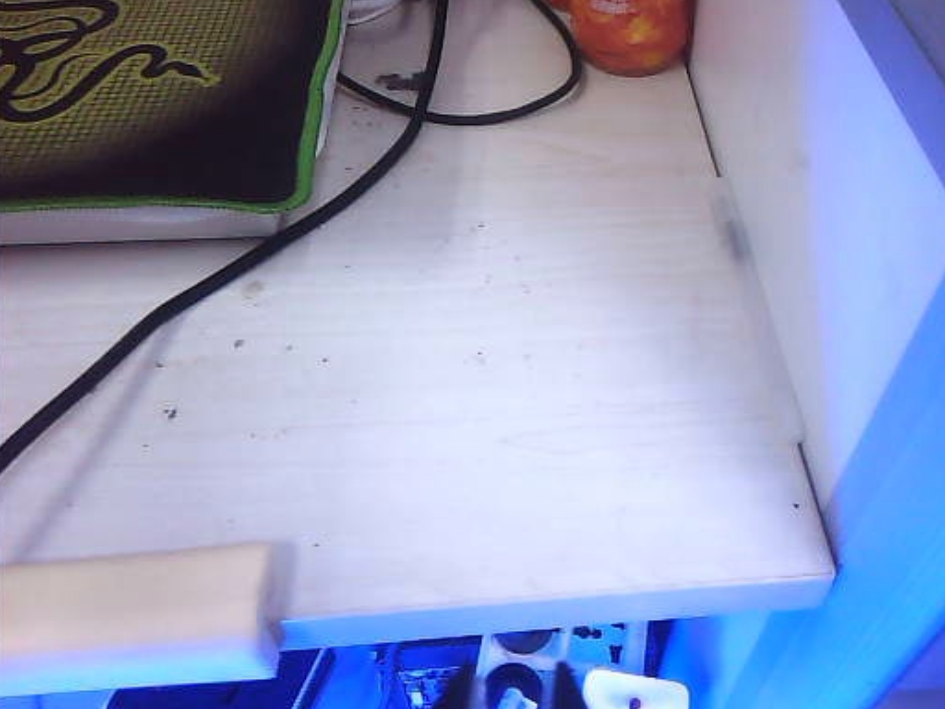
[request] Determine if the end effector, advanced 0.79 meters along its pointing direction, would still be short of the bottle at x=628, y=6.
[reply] No
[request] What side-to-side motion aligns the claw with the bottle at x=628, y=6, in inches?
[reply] 0.8 inches right
